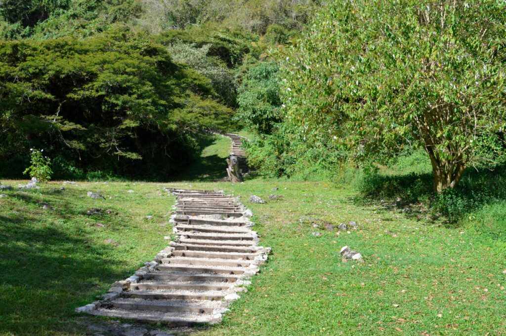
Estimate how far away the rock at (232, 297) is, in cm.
751.2
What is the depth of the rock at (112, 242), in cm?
1042.2
